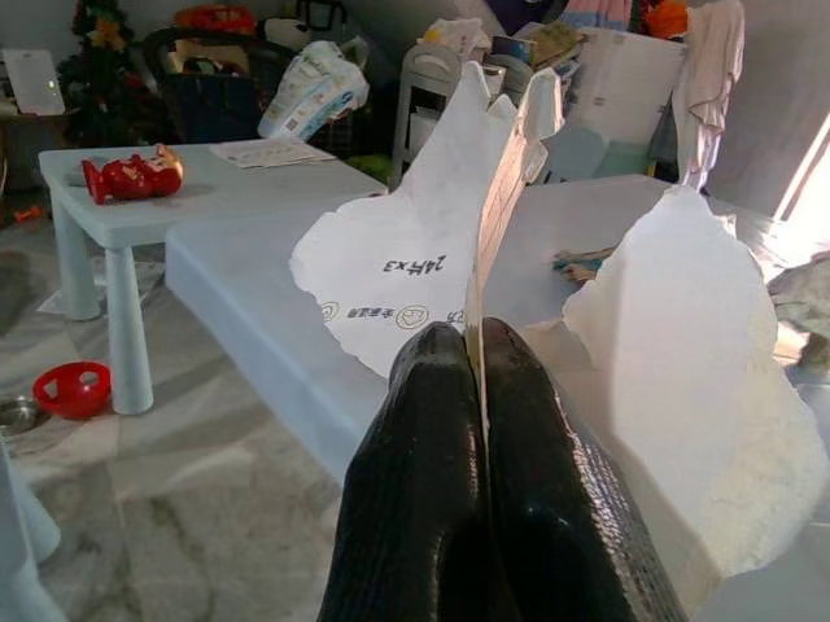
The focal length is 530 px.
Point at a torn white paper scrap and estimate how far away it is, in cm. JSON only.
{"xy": [713, 439], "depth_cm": 9.0}
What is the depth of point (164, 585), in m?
0.874
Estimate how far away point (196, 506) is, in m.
0.999
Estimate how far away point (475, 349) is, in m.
0.082
